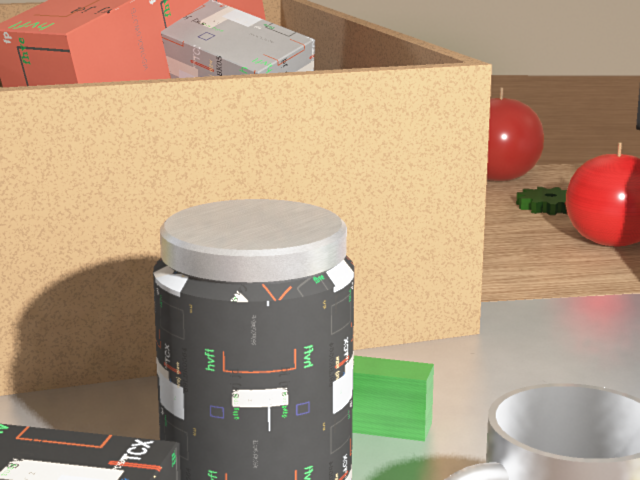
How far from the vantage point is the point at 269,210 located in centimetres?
54.6

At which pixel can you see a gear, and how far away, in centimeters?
(542, 200), 103.1 centimeters

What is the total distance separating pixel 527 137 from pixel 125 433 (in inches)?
22.52

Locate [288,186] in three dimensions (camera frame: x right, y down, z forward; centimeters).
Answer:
(-1.8, -3.1, 70.0)

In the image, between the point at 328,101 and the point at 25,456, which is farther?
the point at 328,101

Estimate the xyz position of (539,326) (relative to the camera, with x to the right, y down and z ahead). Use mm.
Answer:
(140, 55, 783)

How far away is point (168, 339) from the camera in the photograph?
51.6 centimetres

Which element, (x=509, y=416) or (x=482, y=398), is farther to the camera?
(x=482, y=398)

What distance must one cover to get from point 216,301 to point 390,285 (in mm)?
260

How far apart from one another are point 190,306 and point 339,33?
47.4 cm

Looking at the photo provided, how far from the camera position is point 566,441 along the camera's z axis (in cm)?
50.1

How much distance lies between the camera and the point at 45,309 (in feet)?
2.21

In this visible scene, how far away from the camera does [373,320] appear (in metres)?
0.74

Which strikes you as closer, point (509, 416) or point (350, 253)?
point (509, 416)

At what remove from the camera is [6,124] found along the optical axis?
0.64 m

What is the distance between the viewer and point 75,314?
680 mm

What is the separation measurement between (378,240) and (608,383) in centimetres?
15.6

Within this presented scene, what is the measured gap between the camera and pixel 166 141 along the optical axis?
66.9 cm
